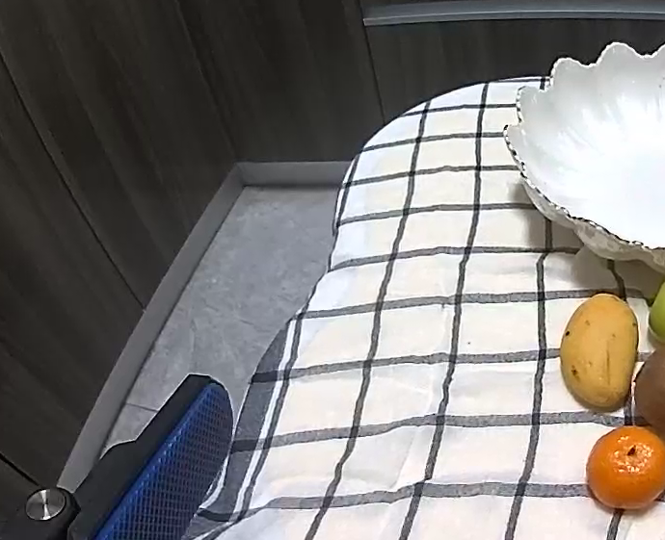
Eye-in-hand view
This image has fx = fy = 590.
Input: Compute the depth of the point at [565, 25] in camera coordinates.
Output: Relative to the camera, the point at [565, 25] sits at a depth of 0.881 m.
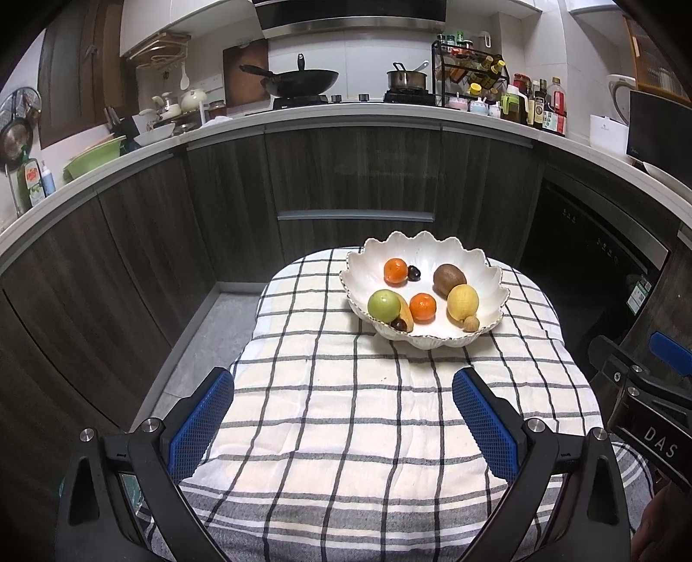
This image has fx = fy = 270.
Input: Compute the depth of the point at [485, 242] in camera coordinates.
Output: Relative to the camera, the point at [485, 242] sits at a depth of 0.942 m.
